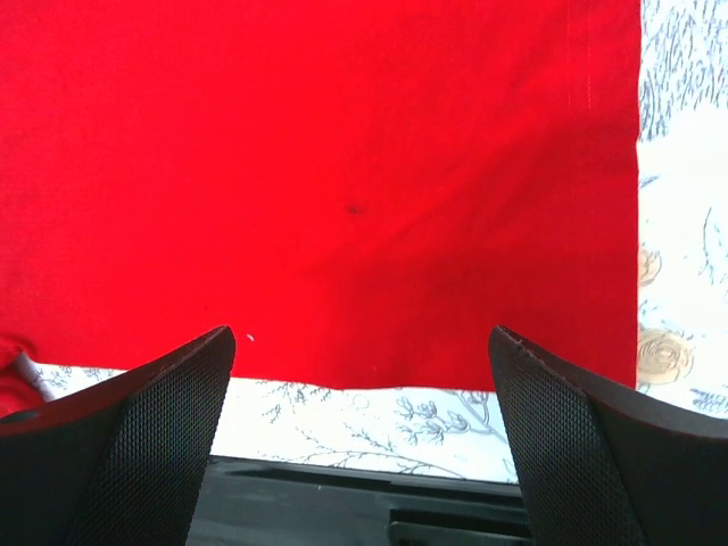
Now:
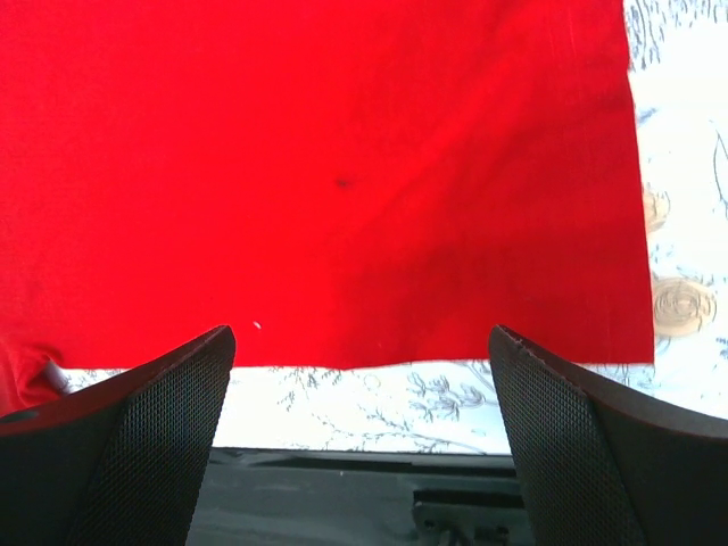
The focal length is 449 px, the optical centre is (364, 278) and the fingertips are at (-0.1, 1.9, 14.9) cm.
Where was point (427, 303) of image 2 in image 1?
[424, 332]
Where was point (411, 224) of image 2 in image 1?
[416, 256]
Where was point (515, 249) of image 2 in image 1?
[515, 288]
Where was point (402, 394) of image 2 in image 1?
[389, 416]
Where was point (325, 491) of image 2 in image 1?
[301, 504]
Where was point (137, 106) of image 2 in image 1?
[144, 108]
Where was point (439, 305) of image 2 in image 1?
[436, 334]
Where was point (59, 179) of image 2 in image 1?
[56, 172]
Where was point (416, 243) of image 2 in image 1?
[420, 274]
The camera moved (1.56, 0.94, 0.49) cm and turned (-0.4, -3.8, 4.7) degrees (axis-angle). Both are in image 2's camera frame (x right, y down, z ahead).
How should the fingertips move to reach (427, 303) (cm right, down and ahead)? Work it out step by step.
Same point in image 1: (424, 332)
Lens distortion: small
Without the rotation = (424, 332) rotated by (0.4, 3.8, -4.7) degrees = (459, 323)
Disparity in x = 459 - 427 = 32 px
Pixels from centre = 459 - 364 = 95 px
Depth = (focal length × move right - pixels from centre × move ahead) / disparity = (449 × 1.56 - 95 × 0.49) / 32 = (700.44 - 46.55) / 32 = 653.89 / 32 = 20.4 cm
Right of the camera = (x - centre x) × depth / focal length = (427 - 364) × 20.4 / 449 = 2.9 cm
Down from the camera = (y - centre y) × depth / focal length = (303 - 278) × 20.4 / 449 = 1.1 cm
From the fingertips = (right, down, depth) - fingertips = (2.9, 1.1, 20.4) - (-0.1, 1.9, 14.9) = (3.0, -0.8, 5.5) cm
Would the fingertips close on that exact spot? no
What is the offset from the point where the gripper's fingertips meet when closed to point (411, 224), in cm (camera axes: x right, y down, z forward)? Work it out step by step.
Same point in image 1: (416, 256)
Lens distortion: small
Without the rotation = (416, 256) rotated by (0.4, 3.8, -4.7) degrees = (444, 247)
Disparity in x = 444 - 411 = 33 px
Pixels from centre = 444 - 364 = 80 px
Depth = (focal length × move right - pixels from centre × move ahead) / disparity = (449 × 1.56 - 80 × 0.49) / 33 = (700.44 - 39.2) / 33 = 661.24 / 33 = 20.0 cm
Right of the camera = (x - centre x) × depth / focal length = (411 - 364) × 20.0 / 449 = 2.1 cm
Down from the camera = (y - centre y) × depth / focal length = (224 - 278) × 20.0 / 449 = -2.4 cm
From the fingertips = (right, down, depth) - fingertips = (2.1, -2.4, 20.0) - (-0.1, 1.9, 14.9) = (2.2, -4.3, 5.1) cm
Would the fingertips close on that exact spot? no
